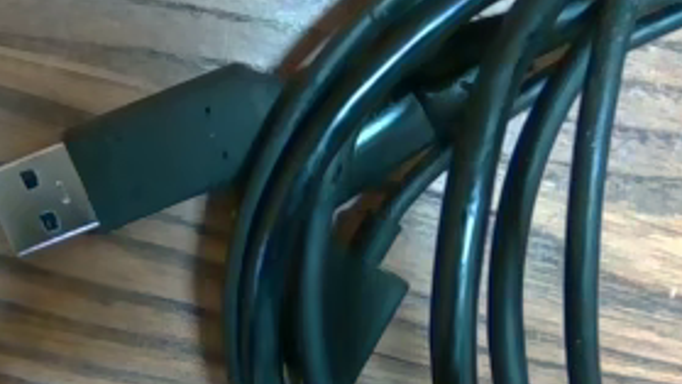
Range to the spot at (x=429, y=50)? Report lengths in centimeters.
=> 10.1 centimeters.
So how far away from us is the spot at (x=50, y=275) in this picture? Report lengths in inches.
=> 4.3 inches.
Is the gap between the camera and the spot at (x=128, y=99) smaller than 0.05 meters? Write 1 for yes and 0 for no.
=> 0
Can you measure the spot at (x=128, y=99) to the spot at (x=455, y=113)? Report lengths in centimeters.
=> 4.4 centimeters.
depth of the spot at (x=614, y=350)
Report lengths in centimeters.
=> 12.8 centimeters.
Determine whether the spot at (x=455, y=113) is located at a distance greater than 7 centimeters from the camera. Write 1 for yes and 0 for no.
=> 1
